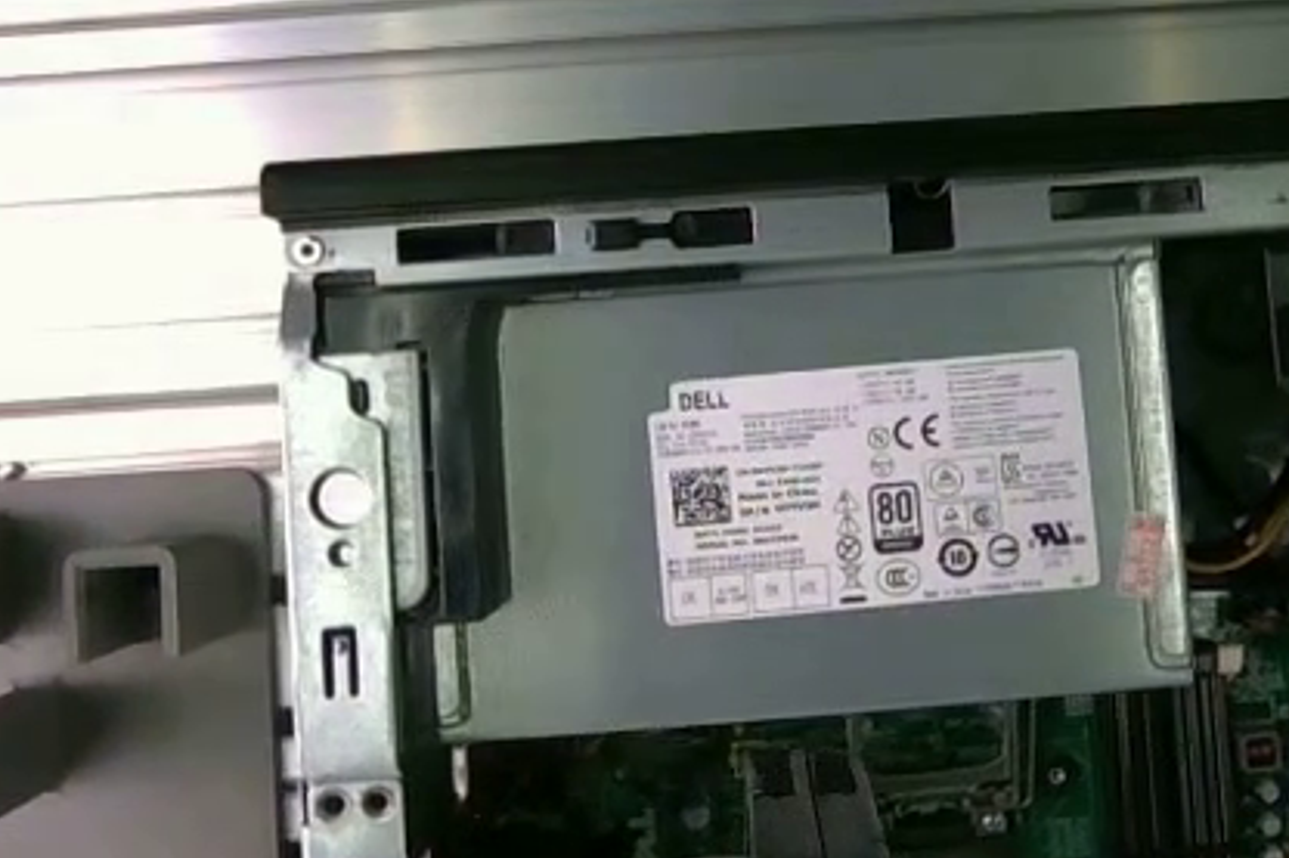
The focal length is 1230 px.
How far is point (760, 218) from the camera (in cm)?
20.9
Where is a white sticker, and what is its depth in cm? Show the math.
Pixel: (890, 484)
Edge pixels: (657, 505), (1087, 468)
Span in pixels = √((1087 − 657)² + (505 − 468)²) = 432 px
Physical span ≈ 7.6 cm
Distance = focal length × physical span / span in pixels = 1230 × 7.6 / 432 = 21.6 cm
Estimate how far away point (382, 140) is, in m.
0.378
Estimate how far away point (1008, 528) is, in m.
0.217
